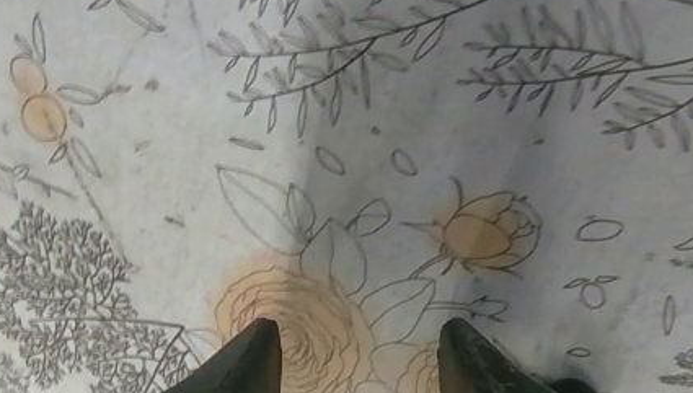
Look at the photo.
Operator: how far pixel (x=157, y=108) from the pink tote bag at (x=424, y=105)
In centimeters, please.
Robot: Pink tote bag not found
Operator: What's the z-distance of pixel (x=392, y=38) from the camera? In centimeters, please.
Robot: 13.4 centimeters
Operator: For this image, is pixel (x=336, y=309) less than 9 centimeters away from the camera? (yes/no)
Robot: No
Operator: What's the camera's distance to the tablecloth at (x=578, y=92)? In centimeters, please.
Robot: 12.6 centimeters
